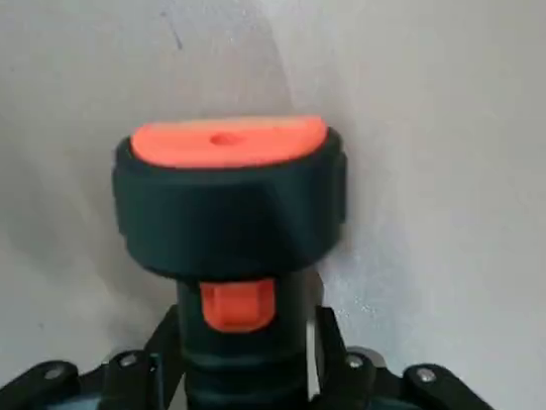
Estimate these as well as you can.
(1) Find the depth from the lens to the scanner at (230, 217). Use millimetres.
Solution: 85 mm or so.
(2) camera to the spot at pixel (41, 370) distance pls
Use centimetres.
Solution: Roughly 10 cm from the viewpoint.
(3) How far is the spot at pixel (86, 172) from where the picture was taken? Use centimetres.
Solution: It's roughly 14 cm from the lens.
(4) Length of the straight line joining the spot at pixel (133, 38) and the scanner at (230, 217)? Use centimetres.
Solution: It's about 8 cm.
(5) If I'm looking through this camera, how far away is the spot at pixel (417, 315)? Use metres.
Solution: Maybe 0.16 m.
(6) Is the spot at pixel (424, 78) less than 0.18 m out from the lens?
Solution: yes
